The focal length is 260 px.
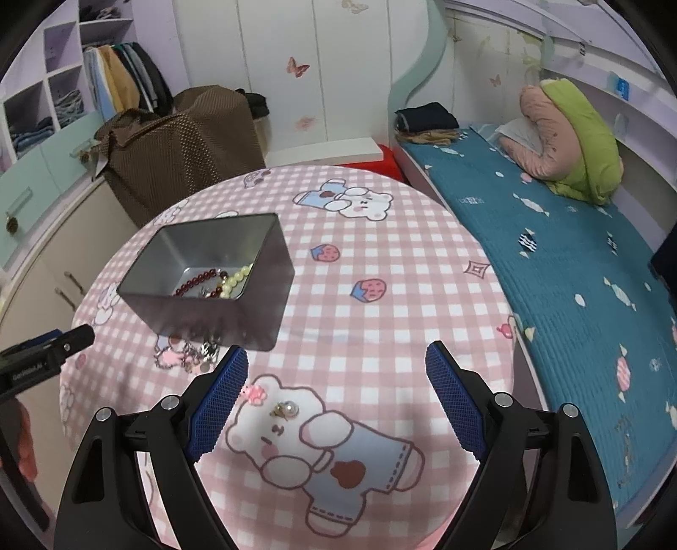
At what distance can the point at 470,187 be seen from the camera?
34.13 inches

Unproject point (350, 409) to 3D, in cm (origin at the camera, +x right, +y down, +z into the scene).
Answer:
(1.2, 8.8, 16.5)

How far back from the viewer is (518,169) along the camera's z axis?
97.9 cm

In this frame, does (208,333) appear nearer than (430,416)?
No

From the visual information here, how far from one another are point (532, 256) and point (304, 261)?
701 millimetres

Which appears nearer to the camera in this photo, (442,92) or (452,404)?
(452,404)

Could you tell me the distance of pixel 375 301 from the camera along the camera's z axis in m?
0.225

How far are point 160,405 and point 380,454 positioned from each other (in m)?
0.135

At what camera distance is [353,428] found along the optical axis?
0.156 m

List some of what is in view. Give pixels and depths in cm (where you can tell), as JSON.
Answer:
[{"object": "pearl earring", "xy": [287, 408], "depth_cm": 16.9}, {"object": "dark red bead bracelet", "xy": [196, 283]}, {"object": "teal bed", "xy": [550, 262], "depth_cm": 57.9}, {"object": "pale yellow bead bracelet", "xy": [238, 279]}, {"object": "grey metal tin", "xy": [203, 313], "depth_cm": 17.0}, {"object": "pink charm", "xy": [255, 394], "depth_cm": 17.5}]

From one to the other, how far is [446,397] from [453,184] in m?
0.997

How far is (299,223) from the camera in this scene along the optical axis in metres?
0.316

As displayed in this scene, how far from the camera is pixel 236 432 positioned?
0.158m

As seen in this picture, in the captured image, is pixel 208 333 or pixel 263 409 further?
pixel 208 333

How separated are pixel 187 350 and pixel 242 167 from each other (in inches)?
37.60

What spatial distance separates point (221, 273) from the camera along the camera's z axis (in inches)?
10.21

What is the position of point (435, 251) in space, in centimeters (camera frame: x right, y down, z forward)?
(10.5, -3.1, 25.7)

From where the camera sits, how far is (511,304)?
52.1cm
